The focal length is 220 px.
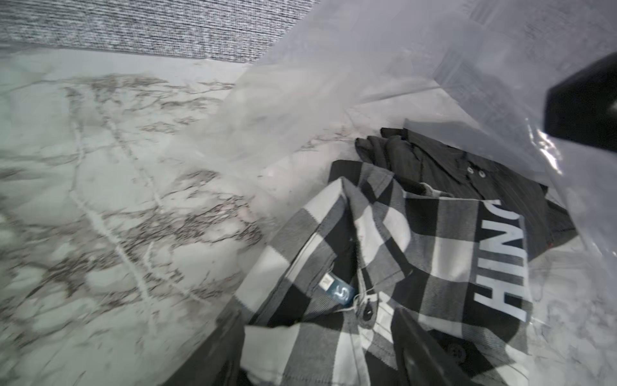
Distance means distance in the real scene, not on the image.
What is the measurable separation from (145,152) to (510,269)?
36.5 cm

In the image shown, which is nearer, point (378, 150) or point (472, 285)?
point (472, 285)

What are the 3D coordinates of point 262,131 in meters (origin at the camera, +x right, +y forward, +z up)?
(-0.074, 0.302, 0.085)

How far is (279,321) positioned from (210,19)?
48.2 centimetres

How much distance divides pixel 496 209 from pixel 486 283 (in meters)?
0.068

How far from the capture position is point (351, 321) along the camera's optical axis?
0.155 m

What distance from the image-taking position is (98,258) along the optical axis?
17.4 cm

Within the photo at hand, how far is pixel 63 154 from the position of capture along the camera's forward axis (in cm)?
20.9

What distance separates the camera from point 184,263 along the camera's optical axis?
0.190 m

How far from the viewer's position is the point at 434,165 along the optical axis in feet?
0.994

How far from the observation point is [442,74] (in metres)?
0.649

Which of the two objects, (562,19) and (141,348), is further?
(562,19)

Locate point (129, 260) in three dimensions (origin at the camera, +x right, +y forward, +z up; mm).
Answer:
(-156, 180, -50)

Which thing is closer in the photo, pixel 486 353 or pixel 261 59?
pixel 486 353

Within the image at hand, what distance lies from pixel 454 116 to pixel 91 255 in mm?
652

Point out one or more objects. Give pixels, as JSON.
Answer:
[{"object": "bag film", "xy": [334, 84]}]

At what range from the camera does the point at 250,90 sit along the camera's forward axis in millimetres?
343

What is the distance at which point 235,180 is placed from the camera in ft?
0.814
